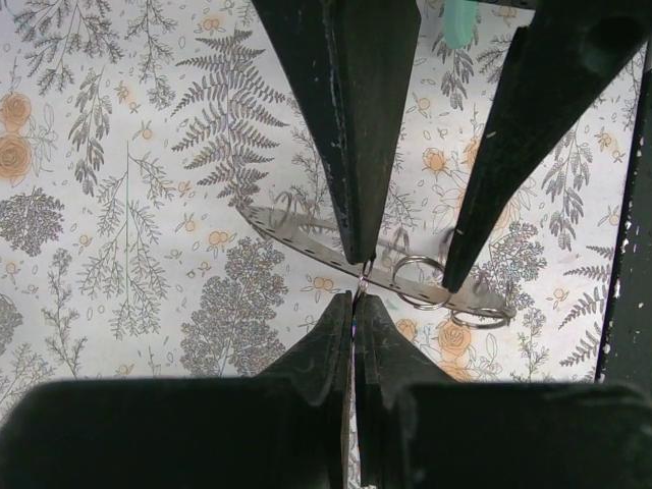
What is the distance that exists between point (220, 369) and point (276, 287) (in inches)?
3.32

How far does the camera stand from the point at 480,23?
345mm

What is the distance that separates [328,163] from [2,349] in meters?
0.43

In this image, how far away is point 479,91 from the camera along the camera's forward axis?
345mm

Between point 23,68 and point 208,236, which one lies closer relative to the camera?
point 208,236

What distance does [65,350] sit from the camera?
1.312ft

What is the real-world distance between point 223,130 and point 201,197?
0.06m

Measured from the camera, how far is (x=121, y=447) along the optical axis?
3.1cm

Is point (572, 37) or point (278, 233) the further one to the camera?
point (278, 233)

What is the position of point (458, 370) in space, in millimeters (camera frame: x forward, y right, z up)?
(345, 108, -102)

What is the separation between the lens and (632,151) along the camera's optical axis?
327mm

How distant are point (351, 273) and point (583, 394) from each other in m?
0.32

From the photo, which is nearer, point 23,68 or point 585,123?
point 585,123

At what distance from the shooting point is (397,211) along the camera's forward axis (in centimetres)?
35.4

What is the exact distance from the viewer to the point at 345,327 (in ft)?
0.35

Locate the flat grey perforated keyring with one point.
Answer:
(289,232)

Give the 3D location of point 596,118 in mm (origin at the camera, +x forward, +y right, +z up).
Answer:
(330, 216, 101)

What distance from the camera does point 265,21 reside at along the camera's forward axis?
8.1 cm
